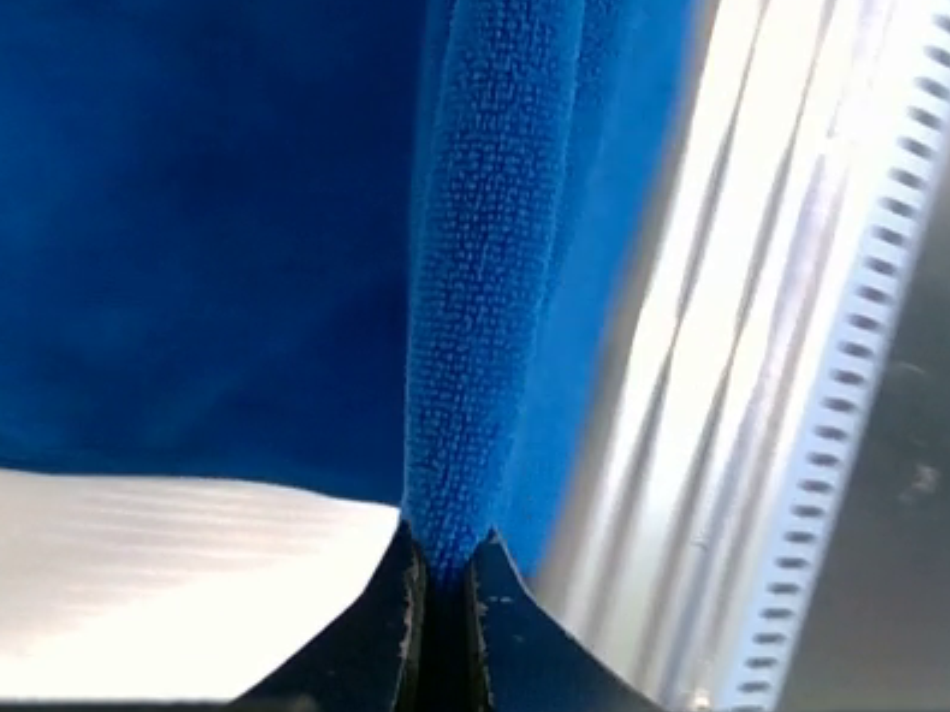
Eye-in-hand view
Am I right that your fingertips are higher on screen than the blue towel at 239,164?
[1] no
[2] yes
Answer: [1]
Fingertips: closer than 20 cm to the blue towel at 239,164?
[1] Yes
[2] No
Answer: [1]
